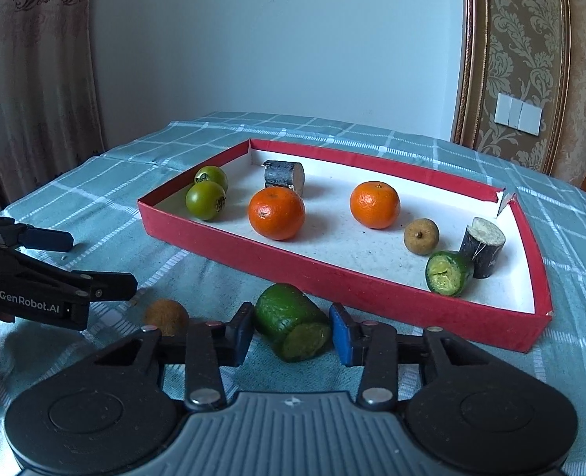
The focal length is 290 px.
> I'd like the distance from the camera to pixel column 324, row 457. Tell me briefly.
Roughly 1.6 inches.
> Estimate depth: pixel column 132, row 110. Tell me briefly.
About 35.3 inches.
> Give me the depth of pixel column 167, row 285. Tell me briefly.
Roughly 7.5 inches.
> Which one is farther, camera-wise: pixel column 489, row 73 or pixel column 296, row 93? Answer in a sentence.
It would be pixel column 296, row 93.
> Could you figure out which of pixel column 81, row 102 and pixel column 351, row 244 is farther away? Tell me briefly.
pixel column 81, row 102
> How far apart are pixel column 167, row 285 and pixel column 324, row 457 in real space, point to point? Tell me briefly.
Roughly 7.0 inches.
